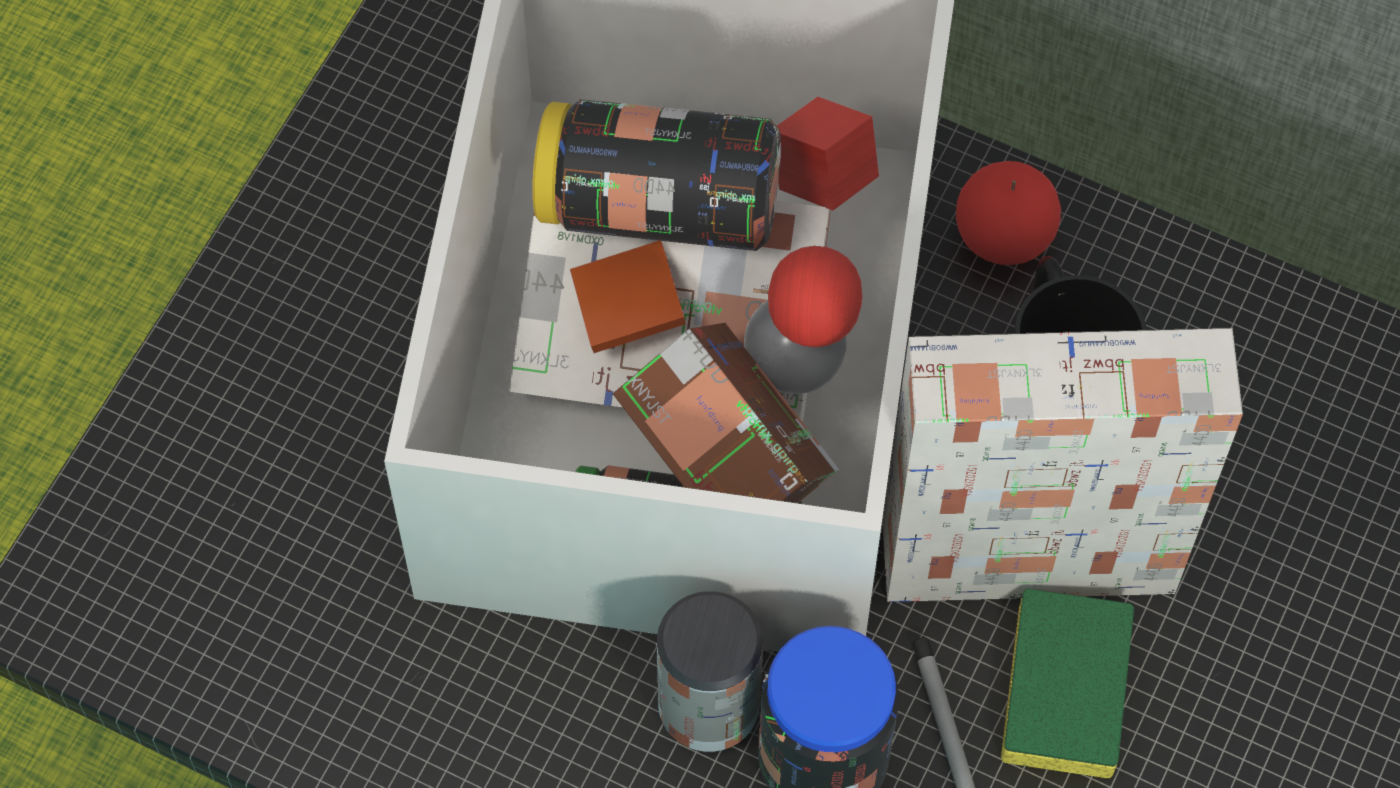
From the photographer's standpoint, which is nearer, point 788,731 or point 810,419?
point 788,731

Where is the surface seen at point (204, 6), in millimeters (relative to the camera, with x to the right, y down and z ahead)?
(-493, -385, 3050)

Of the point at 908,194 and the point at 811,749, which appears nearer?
the point at 811,749

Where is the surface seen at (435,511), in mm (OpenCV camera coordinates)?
(-164, 73, 1899)

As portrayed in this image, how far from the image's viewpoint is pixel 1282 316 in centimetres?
213.3

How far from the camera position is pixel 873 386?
210.5 cm

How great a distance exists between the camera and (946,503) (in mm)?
1894

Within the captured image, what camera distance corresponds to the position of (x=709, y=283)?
6.662ft

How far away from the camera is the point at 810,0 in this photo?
6.665ft

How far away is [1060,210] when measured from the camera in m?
2.124

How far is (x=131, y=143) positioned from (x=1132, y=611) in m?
1.342

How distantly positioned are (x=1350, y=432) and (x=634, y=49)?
0.557 m

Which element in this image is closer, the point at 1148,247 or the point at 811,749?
the point at 811,749

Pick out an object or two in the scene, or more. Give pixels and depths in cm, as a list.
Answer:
- box [1055,461]: 184.3 cm
- tile [627,296]: 200.8 cm

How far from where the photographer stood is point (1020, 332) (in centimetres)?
203.8

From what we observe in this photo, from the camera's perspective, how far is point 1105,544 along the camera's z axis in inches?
77.21

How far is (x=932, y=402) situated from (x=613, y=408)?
36.2 cm

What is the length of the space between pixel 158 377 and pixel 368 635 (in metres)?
0.244
